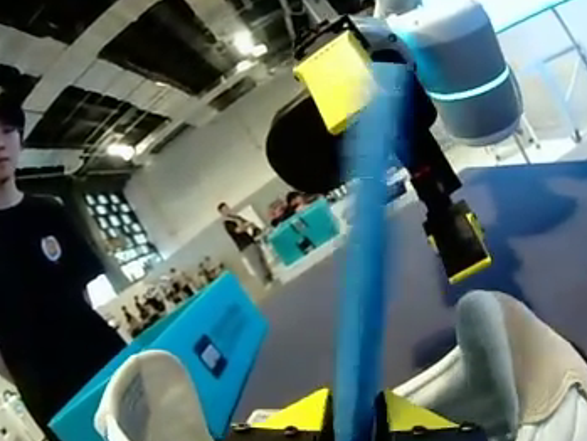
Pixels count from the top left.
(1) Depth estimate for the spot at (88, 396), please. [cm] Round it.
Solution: ~38 centimeters
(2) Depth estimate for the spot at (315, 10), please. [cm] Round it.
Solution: ~681 centimeters
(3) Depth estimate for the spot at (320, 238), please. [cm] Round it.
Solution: ~154 centimeters
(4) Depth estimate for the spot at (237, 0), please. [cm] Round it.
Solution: ~620 centimeters
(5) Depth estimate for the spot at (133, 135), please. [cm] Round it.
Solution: ~812 centimeters
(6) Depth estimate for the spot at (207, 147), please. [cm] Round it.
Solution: ~793 centimeters
